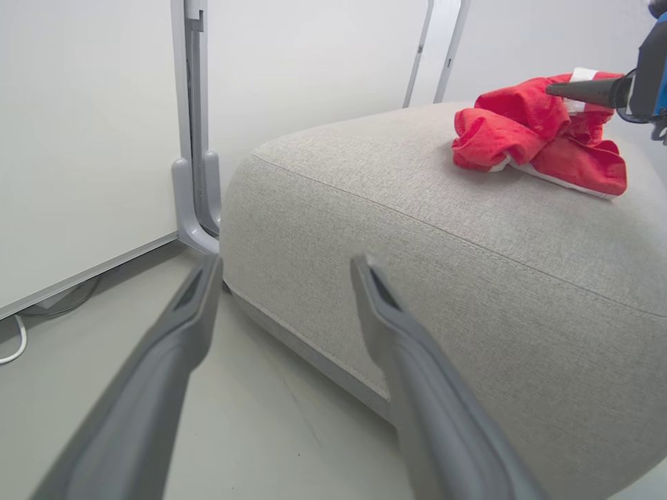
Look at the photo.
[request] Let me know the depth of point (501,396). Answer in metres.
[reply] About 0.328 m from the camera.
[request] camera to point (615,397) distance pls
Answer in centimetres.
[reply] It's 28.2 cm away.
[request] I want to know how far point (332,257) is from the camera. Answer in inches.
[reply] Estimated at 15.4 in.
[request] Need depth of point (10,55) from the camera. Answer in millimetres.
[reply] Close to 364 mm.
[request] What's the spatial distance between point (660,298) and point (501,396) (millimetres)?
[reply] It's about 149 mm.
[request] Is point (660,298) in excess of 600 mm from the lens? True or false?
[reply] false
